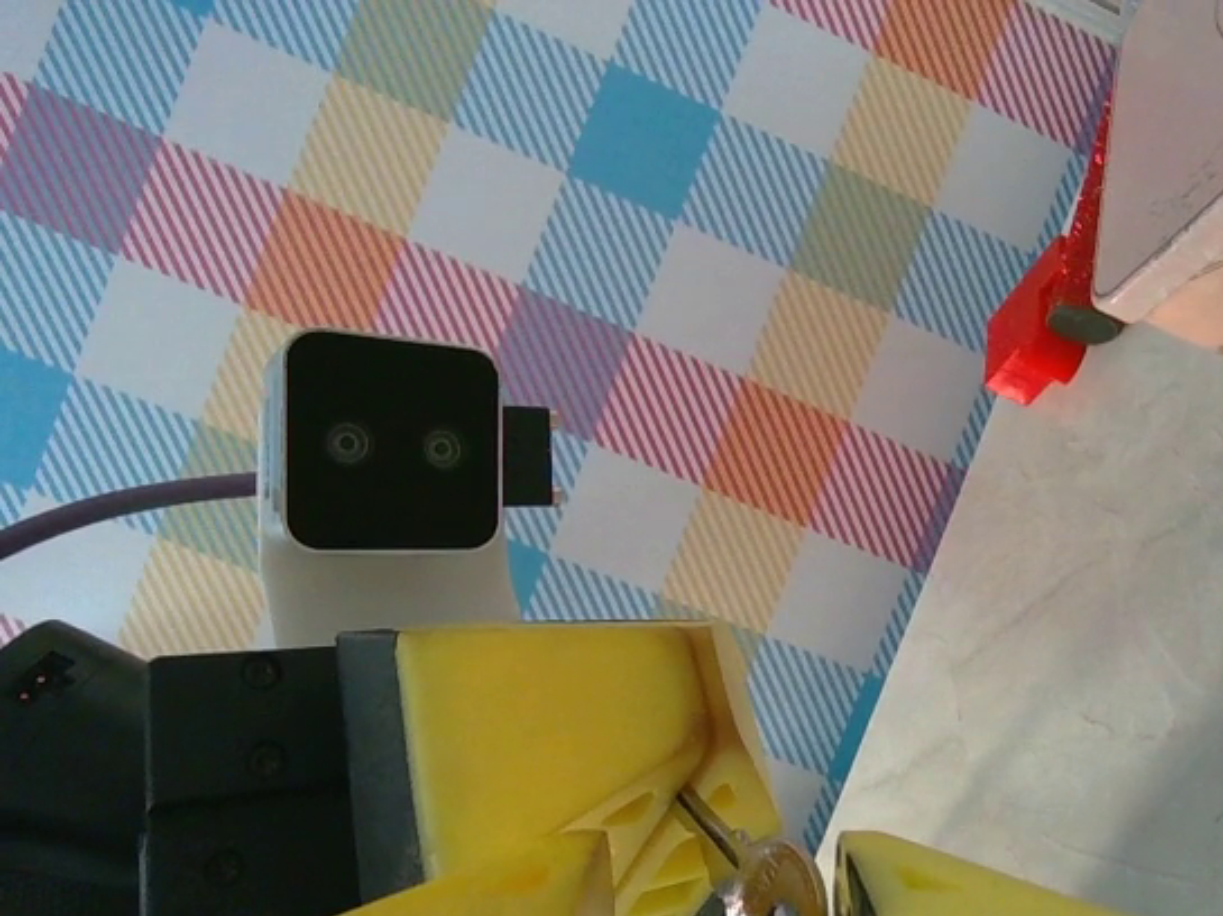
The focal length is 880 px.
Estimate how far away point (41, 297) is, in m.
0.60
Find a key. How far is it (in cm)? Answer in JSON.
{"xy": [775, 881], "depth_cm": 9.1}
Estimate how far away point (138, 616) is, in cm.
62.4
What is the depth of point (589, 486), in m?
0.65
